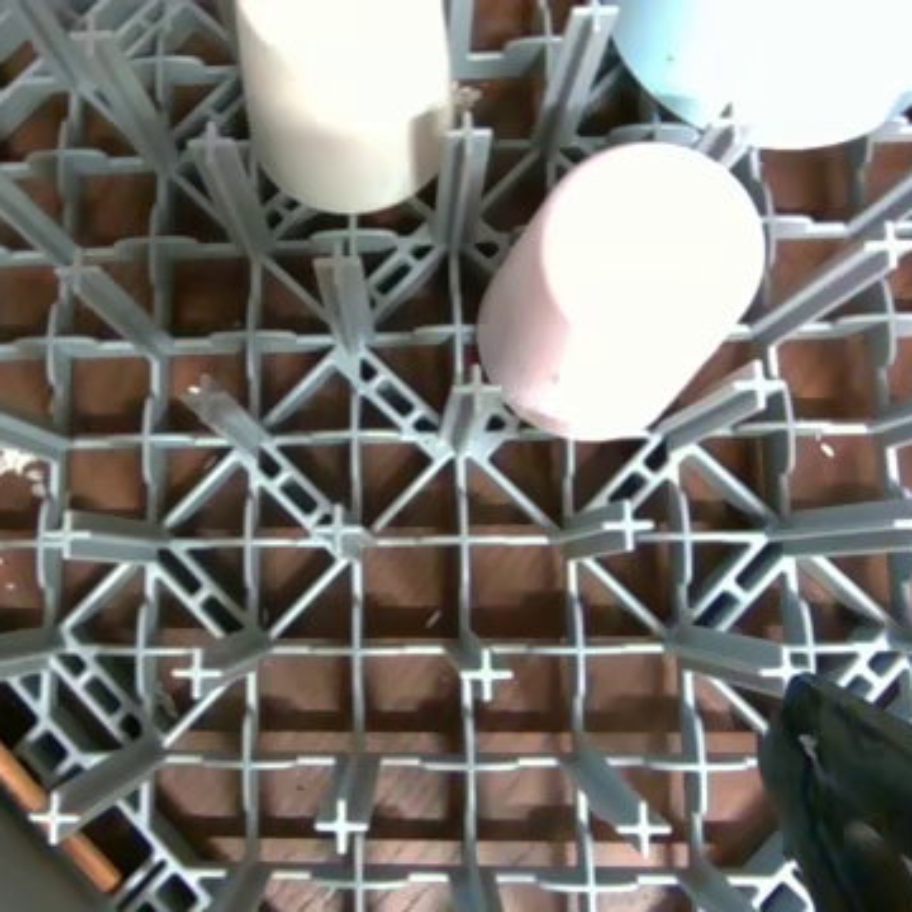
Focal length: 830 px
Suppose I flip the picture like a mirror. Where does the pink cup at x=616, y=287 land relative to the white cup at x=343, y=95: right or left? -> Left.
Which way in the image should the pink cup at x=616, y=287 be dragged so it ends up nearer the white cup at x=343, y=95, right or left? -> Left.
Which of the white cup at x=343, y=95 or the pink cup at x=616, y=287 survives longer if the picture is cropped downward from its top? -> The pink cup.
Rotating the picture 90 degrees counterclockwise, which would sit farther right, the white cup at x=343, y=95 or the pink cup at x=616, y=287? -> The pink cup.
